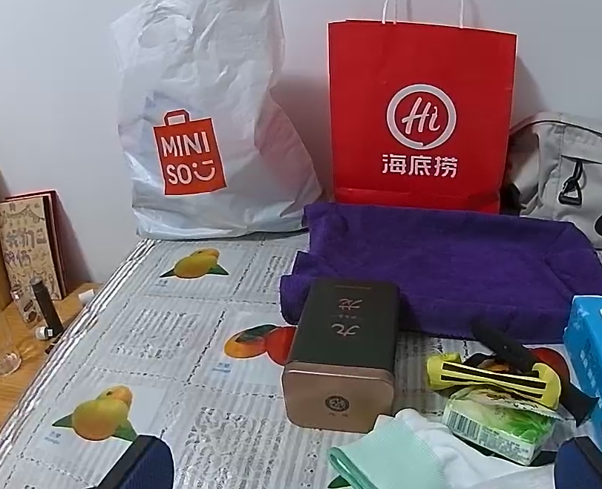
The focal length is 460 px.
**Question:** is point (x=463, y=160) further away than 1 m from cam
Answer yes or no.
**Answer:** No.

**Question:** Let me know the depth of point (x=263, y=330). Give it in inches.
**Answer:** 17.3 in.

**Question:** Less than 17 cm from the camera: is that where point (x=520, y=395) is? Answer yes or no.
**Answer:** No.

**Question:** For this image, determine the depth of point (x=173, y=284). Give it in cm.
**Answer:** 52.4 cm.

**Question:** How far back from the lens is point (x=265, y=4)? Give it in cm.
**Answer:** 46.1 cm.

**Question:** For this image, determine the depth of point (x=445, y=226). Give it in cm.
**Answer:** 56.5 cm.

